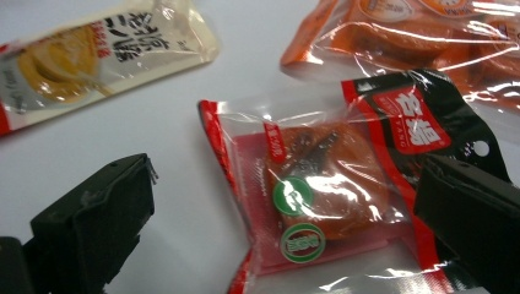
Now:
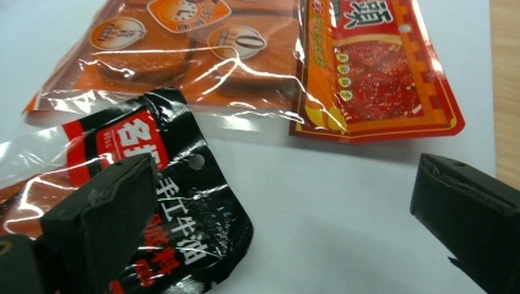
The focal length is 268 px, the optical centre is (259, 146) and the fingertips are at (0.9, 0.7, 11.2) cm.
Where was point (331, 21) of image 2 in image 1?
out of view
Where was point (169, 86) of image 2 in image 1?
[430, 68]
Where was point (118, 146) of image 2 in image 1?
[402, 113]
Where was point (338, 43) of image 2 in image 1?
out of view
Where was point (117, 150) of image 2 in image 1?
[401, 116]
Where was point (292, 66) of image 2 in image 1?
out of view
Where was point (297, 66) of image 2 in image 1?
out of view
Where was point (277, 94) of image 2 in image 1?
out of view
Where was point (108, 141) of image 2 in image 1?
[390, 106]
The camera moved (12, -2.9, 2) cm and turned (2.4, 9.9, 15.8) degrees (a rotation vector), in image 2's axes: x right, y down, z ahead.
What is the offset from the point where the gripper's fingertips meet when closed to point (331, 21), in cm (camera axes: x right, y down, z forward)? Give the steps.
In image 1: out of view, so can't triangulate
Depth ≈ 20.0 cm
Right of the camera = (x - centre x) * depth / focal length = (331 - 259) * 20.0 / 268 = 5.4 cm
Down from the camera = (y - centre y) * depth / focal length = (21 - 146) * 20.0 / 268 = -9.3 cm
Offset = (right, down, depth) - fingertips = (5.4, -9.3, 20.0) - (0.9, 0.7, 11.2) = (4.5, -10.0, 8.8) cm
Between the fingers? no
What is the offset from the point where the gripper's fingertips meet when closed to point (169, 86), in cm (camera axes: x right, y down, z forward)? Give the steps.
In image 1: (430, 68)
Lens distortion: small
Without the rotation = (430, 68) rotated by (-2.4, -9.9, -15.8) degrees = (347, 52)
Shift in x = 347 - 169 = 178 px
Pixels from centre = 347 - 259 = 88 px
Depth = (focal length * move right - pixels from centre * move ahead) / shift = (268 * 12 - 88 * 2) / 178 = (3216 - 176) / 178 = 3040 / 178 = 17.1 cm
Right of the camera = (x - centre x) * depth / focal length = (169 - 259) * 17.1 / 268 = -5.7 cm
Down from the camera = (y - centre y) * depth / focal length = (86 - 146) * 17.1 / 268 = -3.8 cm
Offset = (right, down, depth) - fingertips = (-5.7, -3.8, 17.1) - (0.9, 0.7, 11.2) = (-6.6, -4.5, 5.9) cm
Between the fingers? no
